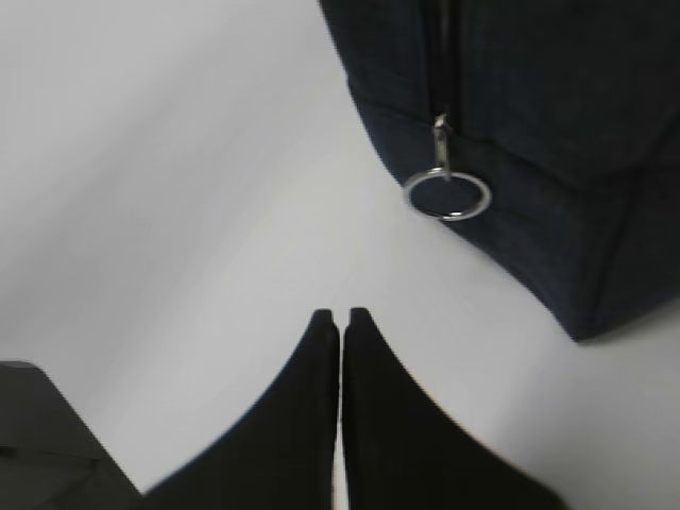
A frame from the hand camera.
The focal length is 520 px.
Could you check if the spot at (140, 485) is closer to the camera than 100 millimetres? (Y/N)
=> N
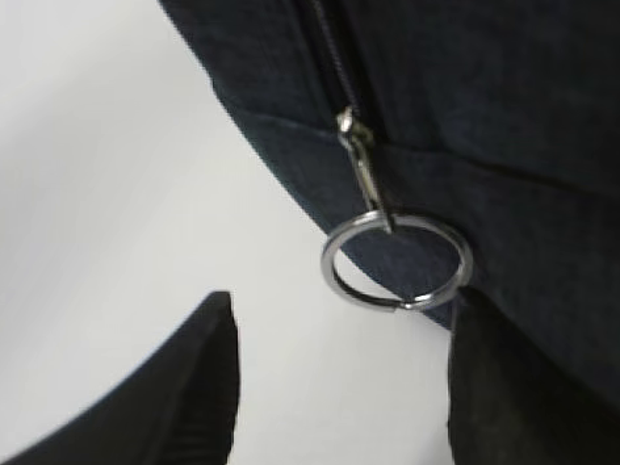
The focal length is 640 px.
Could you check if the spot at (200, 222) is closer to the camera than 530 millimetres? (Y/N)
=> Y
